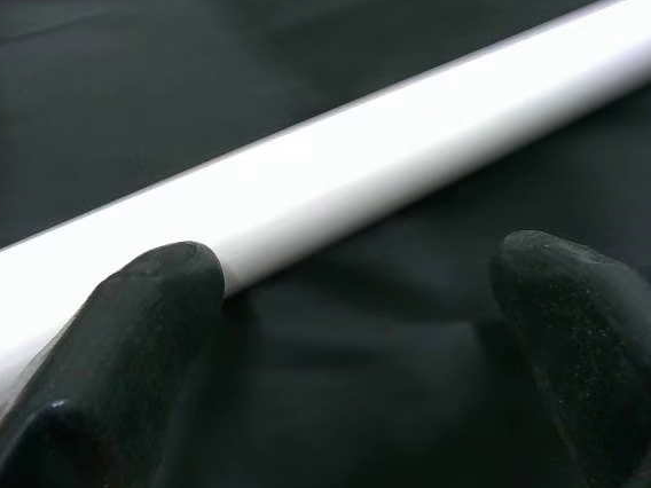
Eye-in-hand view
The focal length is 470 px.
Depth reading at pixel <128, 276>? No need to be exact.
3 inches

Depth reading at pixel <162, 385>? No need to be exact.
3 inches

Depth reading at pixel <258, 46>? No need to be exact.
7 inches

Depth reading at pixel <80, 259>? No need to be exact.
4 inches

Depth reading at pixel <526, 151>? No need to be exact.
6 inches

Depth reading at pixel <546, 123>? No need to be exact.
5 inches

What is the true 3D distance from pixel <258, 46> to pixel <128, 276>? No need to be exact.
5 inches

